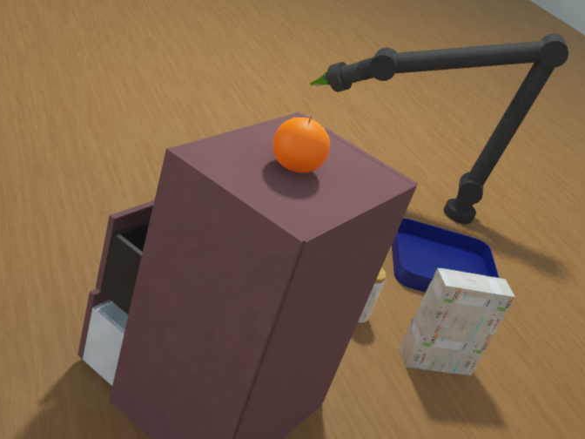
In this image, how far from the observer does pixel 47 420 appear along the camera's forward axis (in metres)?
1.255

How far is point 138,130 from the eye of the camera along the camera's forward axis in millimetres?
2173

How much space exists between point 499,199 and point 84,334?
62.01 inches

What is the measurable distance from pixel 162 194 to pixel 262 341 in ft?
0.837

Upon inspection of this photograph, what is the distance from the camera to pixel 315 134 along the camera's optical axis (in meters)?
1.076

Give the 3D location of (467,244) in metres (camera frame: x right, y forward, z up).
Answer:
(0.496, 2.127, -0.070)

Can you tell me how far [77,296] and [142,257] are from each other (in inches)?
16.70

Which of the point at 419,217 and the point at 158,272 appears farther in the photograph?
the point at 419,217

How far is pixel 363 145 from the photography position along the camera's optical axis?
2.537 metres

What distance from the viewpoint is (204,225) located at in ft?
3.483

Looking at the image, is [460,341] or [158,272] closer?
[158,272]

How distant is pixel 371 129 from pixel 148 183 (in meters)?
0.994

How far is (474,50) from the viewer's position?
201.8cm

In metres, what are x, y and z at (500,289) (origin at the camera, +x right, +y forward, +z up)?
(0.431, 1.559, -0.145)

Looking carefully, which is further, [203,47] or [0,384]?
[203,47]

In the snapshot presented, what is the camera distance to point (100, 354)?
133.5 cm

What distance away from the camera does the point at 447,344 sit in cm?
160.5
